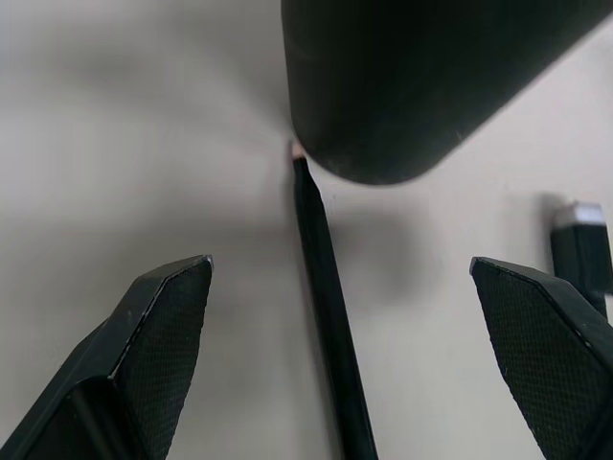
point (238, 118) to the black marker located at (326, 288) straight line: 6.7 centimeters
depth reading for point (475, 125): 11.1 centimeters
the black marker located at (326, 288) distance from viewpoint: 11.9 centimeters
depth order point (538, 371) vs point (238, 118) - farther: Point (238, 118)
